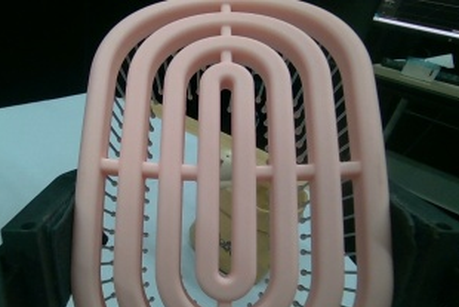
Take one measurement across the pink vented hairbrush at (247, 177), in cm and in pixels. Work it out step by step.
Actual span ≈ 6.7 cm
Edges: (77, 177), (385, 177)
Span in the image = 385 - 77 = 308 px
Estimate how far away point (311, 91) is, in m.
0.074
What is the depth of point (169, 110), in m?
0.076
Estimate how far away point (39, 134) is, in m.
0.424
